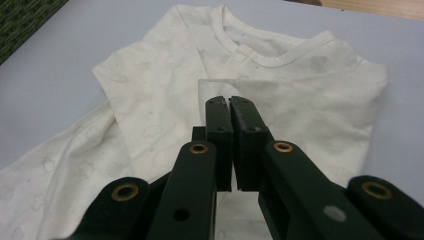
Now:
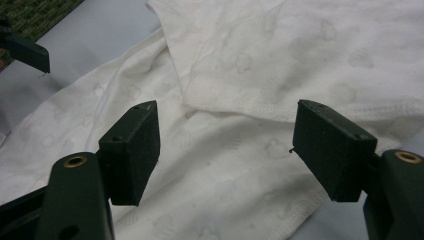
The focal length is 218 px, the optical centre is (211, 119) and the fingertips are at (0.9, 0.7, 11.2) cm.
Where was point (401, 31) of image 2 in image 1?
[329, 121]
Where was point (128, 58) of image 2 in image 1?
[77, 134]
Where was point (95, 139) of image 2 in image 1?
[47, 231]
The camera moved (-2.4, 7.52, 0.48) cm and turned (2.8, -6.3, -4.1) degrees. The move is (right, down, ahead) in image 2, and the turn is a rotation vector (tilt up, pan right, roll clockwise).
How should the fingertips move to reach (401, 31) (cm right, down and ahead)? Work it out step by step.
Match in image 1: (329, 121)
Lens distortion: small
Corrected for the turn = (329, 121) rotated by (-2.8, 6.3, 4.1) degrees = (362, 142)
Shift in y = 142 - 31 = 111 px
Pixels from centre = 142 - 119 = 23 px
Depth = (focal length * move down - pixels from centre * move ahead) / shift = (218 * 7.52 - 23 * 0.48) / 111 = (1639.36 - 11.04) / 111 = 1628.32 / 111 = 14.7 cm
Right of the camera = (x - centre x) * depth / focal length = (401 - 211) * 14.7 / 218 = 12.8 cm
Down from the camera = (y - centre y) * depth / focal length = (31 - 119) * 14.7 / 218 = -5.9 cm
Offset = (right, down, depth) - fingertips = (12.8, -5.9, 14.7) - (0.9, 0.7, 11.2) = (11.9, -6.6, 3.5) cm
Is that point where the fingertips would close? no
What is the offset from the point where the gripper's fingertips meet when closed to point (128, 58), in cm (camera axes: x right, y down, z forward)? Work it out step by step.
Match in image 1: (77, 134)
Lens distortion: small
Corrected for the turn = (77, 134) rotated by (-2.8, 6.3, 4.1) degrees = (107, 135)
Shift in y = 135 - 58 = 77 px
Pixels from centre = 135 - 119 = 16 px
Depth = (focal length * move down - pixels from centre * move ahead) / shift = (218 * 7.52 - 16 * 0.48) / 77 = (1639.36 - 7.68) / 77 = 1631.68 / 77 = 21.2 cm
Right of the camera = (x - centre x) * depth / focal length = (128 - 211) * 21.2 / 218 = -8.1 cm
Down from the camera = (y - centre y) * depth / focal length = (58 - 119) * 21.2 / 218 = -5.9 cm
Offset = (right, down, depth) - fingertips = (-8.1, -5.9, 21.2) - (0.9, 0.7, 11.2) = (-9.0, -6.6, 10.0) cm
Is that point where the fingertips would close? no
